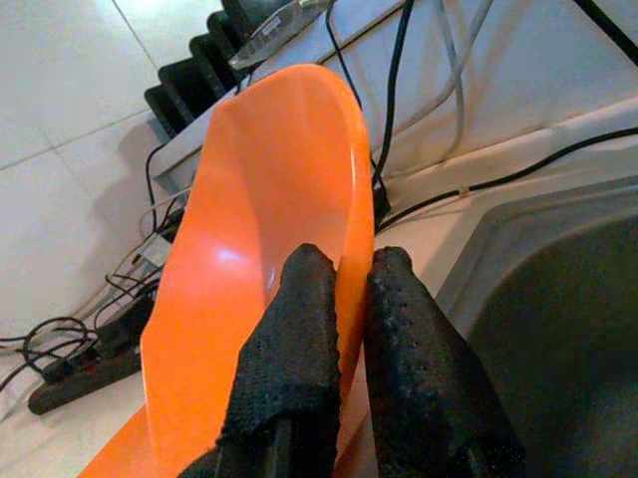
<question>is the spot at (353,16) further away than 20 cm from cam</question>
<answer>yes</answer>
<question>Which one's nearer, the spot at (521,62) or the spot at (106,393)? Tell me briefly.</question>
<answer>The spot at (521,62) is nearer.</answer>
<question>The spot at (289,39) — depth? Tell me briefly.</question>
<answer>45.1 cm.</answer>
<question>What's the depth to the spot at (304,292)? Tell me briefly.</question>
<answer>It's 7.4 cm away.</answer>
<question>distance camera the spot at (376,420)
Tell me briefly.</question>
<answer>Around 6.8 cm.</answer>
